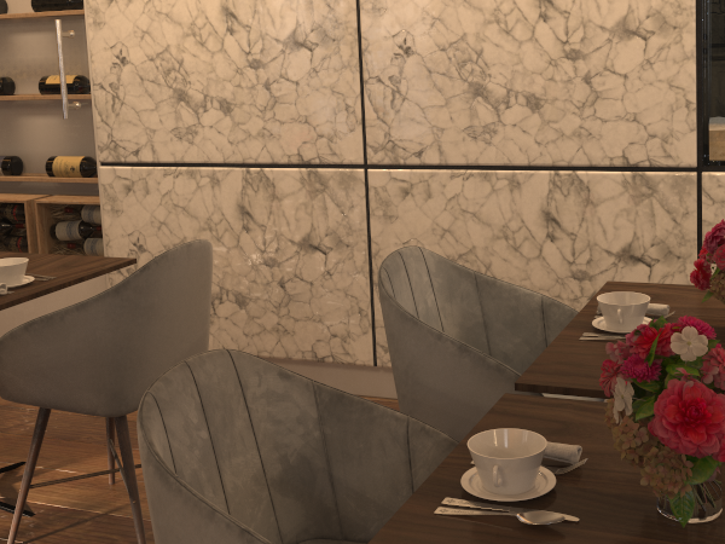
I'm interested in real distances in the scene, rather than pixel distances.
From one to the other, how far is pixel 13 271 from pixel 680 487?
2.35m

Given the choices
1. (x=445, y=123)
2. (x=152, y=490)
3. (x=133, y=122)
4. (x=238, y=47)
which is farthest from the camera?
(x=133, y=122)

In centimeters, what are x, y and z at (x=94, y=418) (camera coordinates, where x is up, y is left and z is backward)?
(-56, 103, -426)

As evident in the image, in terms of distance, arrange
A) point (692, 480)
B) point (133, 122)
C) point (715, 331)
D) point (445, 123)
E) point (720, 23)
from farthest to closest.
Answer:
point (133, 122) > point (445, 123) > point (720, 23) > point (715, 331) > point (692, 480)

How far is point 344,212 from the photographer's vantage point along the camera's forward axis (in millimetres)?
4153

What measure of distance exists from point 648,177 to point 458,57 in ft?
2.64

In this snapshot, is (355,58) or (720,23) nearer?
(720,23)

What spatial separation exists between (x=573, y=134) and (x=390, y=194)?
746mm

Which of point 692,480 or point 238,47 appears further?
point 238,47

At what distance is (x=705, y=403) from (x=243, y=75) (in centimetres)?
308

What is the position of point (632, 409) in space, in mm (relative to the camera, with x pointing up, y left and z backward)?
(-193, -382, -1518)

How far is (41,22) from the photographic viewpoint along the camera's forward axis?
462 centimetres

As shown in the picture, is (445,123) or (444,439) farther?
(445,123)

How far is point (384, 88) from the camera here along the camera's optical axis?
3967 mm

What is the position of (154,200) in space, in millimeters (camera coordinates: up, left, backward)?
(303, 868, -4516)

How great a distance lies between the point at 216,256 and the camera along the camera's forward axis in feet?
14.6

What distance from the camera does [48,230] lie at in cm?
484

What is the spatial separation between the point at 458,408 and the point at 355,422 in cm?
50

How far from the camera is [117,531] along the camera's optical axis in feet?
10.8

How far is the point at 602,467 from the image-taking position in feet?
5.72

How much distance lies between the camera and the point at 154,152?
4465 mm

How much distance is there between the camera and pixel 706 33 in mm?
3457

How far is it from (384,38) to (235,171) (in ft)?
2.79
